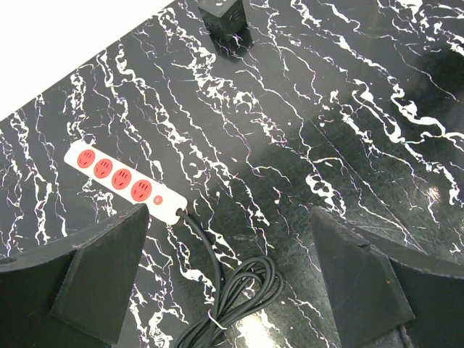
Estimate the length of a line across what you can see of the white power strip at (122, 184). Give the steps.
Real size ≈ 4.5 cm
Edge pixels: (117, 194), (132, 169)
Size in pixels = sqrt((132 - 117)^2 + (194 - 169)^2) = 29 px
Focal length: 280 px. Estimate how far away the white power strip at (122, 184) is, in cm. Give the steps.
Depth = focal length * real size / size in pixels = 280 * 4.5 / 29 = 43.4 cm
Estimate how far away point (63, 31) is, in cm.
55.5
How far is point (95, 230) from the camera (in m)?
0.103
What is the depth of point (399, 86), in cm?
41.4
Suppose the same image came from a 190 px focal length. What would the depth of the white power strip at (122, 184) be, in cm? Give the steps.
Depth = focal length * real size / size in pixels = 190 * 4.5 / 29 = 29.5 cm
